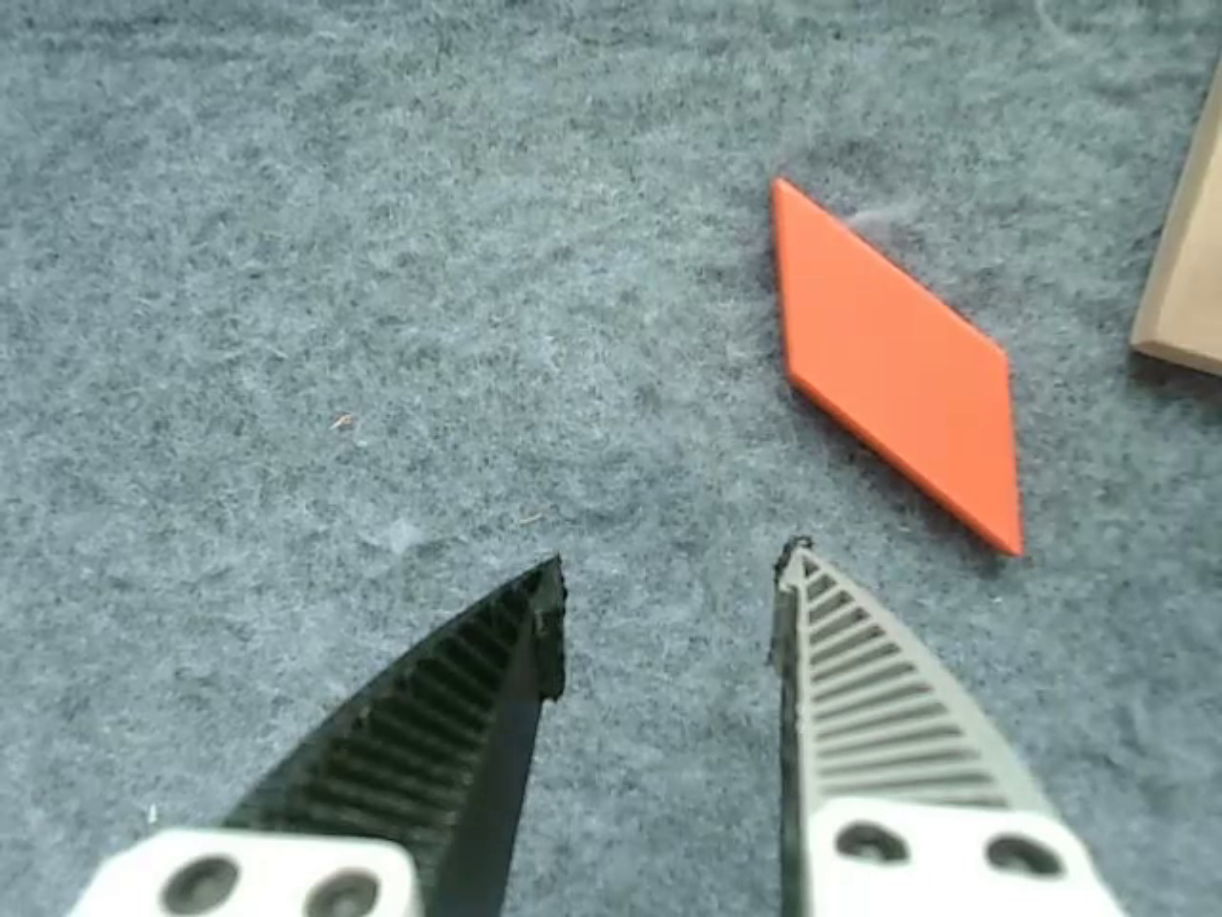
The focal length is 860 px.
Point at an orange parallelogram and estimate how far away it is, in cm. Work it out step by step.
Position in the image: (881, 352)
Edge pixels: (849, 427), (946, 306)
Span in pixels = sqrt((946 - 849)**2 + (427 - 306)**2) = 155 px
Actual span ~ 2.5 cm
Distance from the camera = focal length * actual span / span in pixels = 860 * 2.5 / 155 = 13.9 cm
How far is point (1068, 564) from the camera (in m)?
0.149
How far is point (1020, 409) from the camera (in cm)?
15.1
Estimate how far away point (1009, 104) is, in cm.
15.3
